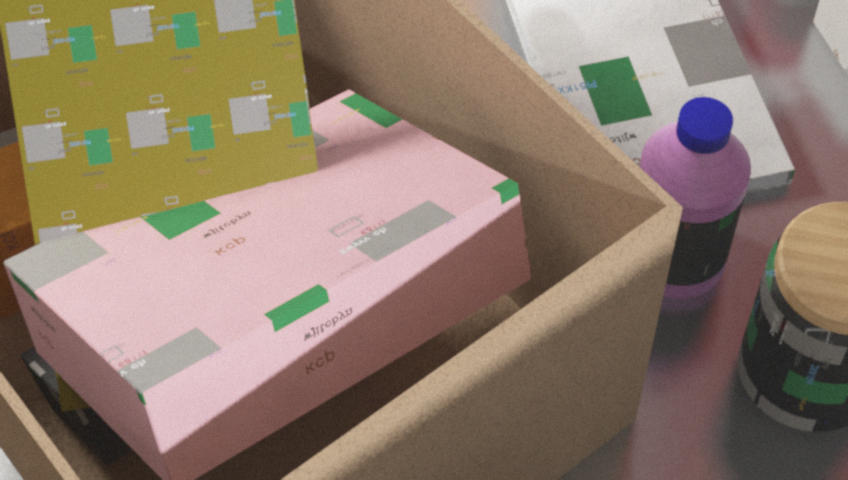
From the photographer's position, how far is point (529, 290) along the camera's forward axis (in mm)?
945

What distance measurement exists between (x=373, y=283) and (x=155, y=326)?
105 mm

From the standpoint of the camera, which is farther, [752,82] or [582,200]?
[752,82]

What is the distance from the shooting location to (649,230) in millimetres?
743

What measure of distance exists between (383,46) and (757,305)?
0.847 ft

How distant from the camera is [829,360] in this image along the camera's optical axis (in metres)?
0.853

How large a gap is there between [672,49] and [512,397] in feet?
1.228

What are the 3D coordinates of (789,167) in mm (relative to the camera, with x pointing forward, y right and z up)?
(1011, 231, 46)

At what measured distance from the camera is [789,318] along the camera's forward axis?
33.36 inches

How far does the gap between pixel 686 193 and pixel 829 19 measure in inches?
9.85

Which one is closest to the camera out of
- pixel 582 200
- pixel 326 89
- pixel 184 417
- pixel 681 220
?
pixel 184 417

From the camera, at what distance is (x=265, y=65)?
2.724 feet

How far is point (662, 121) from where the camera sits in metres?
1.032

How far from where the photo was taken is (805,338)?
84.6cm

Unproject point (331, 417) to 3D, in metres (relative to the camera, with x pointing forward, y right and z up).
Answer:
(0.934, -0.054, -0.104)

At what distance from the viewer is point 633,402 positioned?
0.909 m

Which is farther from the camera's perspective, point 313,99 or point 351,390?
point 313,99
